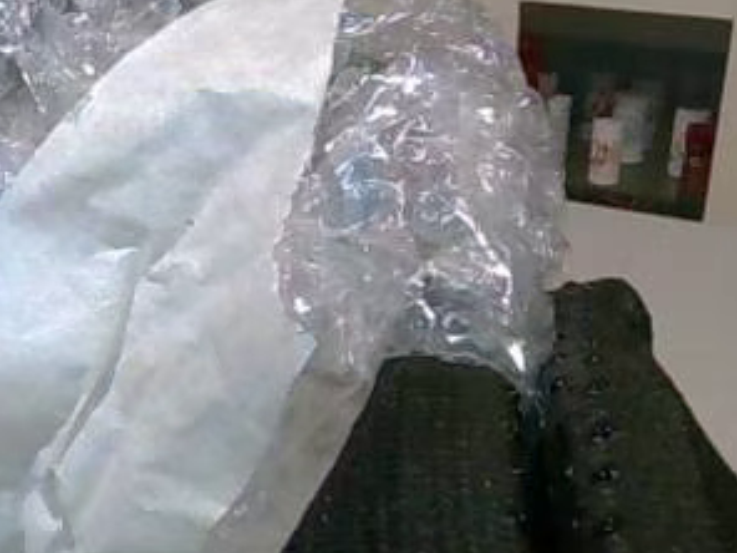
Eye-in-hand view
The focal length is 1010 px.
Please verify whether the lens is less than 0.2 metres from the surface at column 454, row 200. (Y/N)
Y
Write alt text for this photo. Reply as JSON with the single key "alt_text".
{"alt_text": "Close-up of dark gripper fingers by crumpled clear plastic wrap and a creased white sheet, with a dark recess holding small containers behind."}
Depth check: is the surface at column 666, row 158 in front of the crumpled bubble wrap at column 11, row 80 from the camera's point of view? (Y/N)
N
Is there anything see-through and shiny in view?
Yes, there is.
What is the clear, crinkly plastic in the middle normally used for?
It is normally used to wrap and protect items during packing or shipping.
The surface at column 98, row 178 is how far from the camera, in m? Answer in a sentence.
From the lens, the surface at column 98, row 178 is about 0.112 metres away.
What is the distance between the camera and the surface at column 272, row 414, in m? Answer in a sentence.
From where the picture was taken, the surface at column 272, row 414 is about 0.099 metres away.
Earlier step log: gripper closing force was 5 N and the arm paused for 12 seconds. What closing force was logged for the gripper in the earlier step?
5 N
